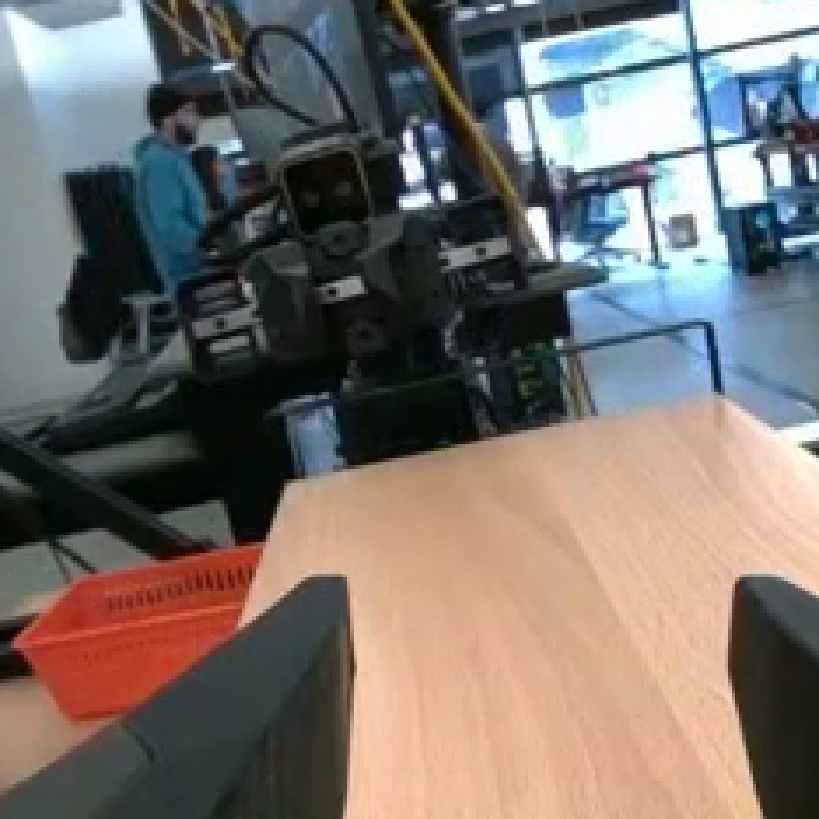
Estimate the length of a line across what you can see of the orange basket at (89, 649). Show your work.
Physical size: about 15.0 cm
Edges: (46, 688), (241, 546)
Apparent size = sqrt((241 - 46)^2 + (688 - 546)^2) = 241 px
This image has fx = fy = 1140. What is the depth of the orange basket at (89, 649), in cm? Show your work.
Distance = focal length * physical size / apparent size = 1140 * 15.0 / 241 = 71.0 cm
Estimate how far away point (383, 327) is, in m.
0.586
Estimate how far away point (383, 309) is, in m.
0.581
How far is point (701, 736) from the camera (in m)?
0.233
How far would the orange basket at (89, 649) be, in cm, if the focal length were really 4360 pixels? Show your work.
Distance = focal length * physical size / apparent size = 4360 * 15.0 / 241 = 271.4 cm
